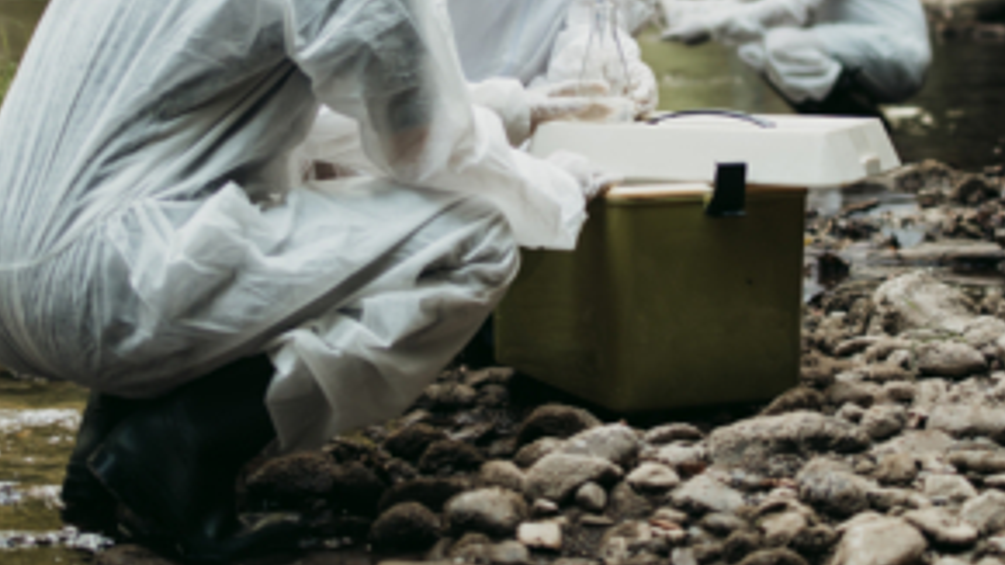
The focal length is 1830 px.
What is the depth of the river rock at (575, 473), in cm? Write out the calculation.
Edges: (522, 493), (606, 459)
Real size: about 15.6 cm
Apparent size = sqrt((606 - 522)^2 + (493 - 459)^2) = 91 px
Distance from the camera = focal length * real size / apparent size = 1830 * 15.6 / 91 = 313.7 cm
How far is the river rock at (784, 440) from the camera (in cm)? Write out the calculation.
Edges: (708, 451), (857, 424)
Real size: about 27.8 cm
Apparent size = sqrt((857 - 708)^2 + (451 - 424)^2) = 151 px
Distance from the camera = focal length * real size / apparent size = 1830 * 27.8 / 151 = 336.9 cm
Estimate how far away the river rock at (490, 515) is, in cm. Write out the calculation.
Edges: (446, 503), (525, 517)
Real size: about 13.1 cm
Apparent size = sqrt((525 - 446)^2 + (517 - 503)^2) = 80 px
Distance from the camera = focal length * real size / apparent size = 1830 * 13.1 / 80 = 299.7 cm
